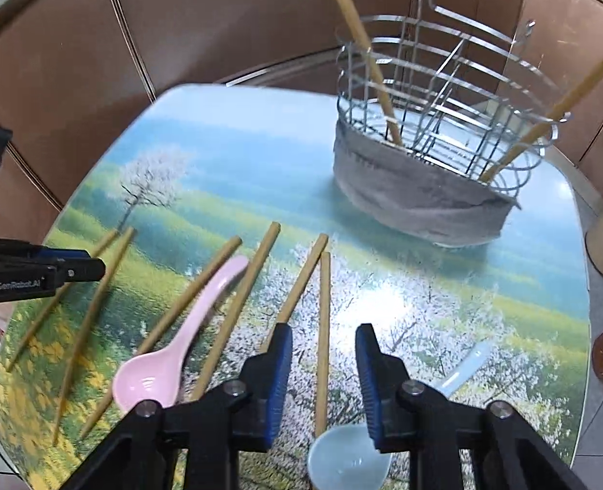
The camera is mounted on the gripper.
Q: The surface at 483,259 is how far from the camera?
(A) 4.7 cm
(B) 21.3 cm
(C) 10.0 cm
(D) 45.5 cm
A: (B) 21.3 cm
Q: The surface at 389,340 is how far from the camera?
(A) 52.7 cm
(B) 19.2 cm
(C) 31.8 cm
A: (B) 19.2 cm
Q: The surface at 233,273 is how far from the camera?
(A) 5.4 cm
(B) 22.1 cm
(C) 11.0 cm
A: (B) 22.1 cm
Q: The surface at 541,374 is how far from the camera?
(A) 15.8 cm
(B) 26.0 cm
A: (A) 15.8 cm
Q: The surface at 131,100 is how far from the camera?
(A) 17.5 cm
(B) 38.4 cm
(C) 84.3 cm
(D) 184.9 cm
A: (B) 38.4 cm
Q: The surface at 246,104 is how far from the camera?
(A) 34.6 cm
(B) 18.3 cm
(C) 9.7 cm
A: (A) 34.6 cm
